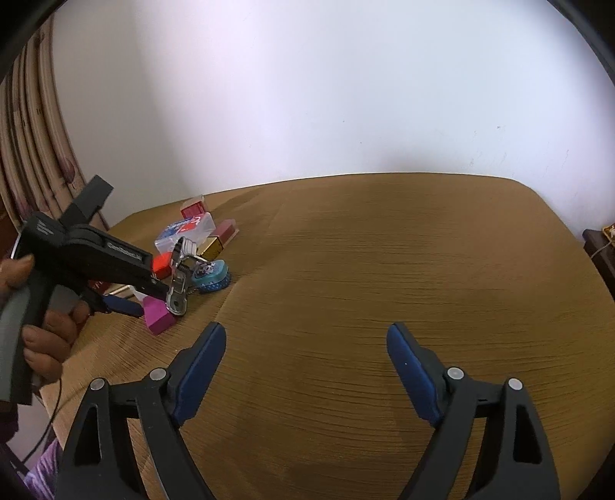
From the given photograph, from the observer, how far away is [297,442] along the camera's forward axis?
107 millimetres

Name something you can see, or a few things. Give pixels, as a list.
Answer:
- curtain (34, 153)

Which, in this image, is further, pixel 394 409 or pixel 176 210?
pixel 176 210

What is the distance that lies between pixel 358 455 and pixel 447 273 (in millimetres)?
158

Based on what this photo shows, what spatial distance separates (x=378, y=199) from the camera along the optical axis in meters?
0.315

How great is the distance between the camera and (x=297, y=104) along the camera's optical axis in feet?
1.180

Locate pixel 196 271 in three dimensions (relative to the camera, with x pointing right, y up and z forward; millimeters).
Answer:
(-119, -9, 234)

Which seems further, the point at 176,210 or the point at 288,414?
the point at 176,210

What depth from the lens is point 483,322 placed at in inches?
5.19

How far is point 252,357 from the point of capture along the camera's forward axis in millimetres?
163

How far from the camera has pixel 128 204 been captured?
26.02 inches

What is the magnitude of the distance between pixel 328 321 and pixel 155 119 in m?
0.641

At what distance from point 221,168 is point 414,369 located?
1.768ft

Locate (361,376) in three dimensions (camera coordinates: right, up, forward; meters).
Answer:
(0.034, -0.071, 0.133)

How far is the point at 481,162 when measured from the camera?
31.3cm

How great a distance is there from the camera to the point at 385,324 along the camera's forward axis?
0.526 feet

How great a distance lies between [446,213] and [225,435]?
0.312 meters

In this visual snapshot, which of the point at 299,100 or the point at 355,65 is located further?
the point at 299,100
